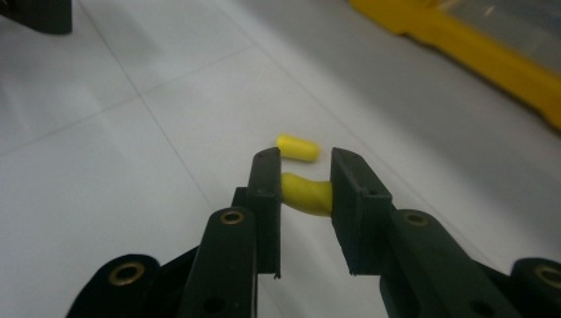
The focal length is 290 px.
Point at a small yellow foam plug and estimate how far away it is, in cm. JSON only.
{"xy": [298, 149], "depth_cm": 15.7}
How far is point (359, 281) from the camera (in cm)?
13.2
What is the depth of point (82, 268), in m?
0.133
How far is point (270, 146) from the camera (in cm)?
17.1
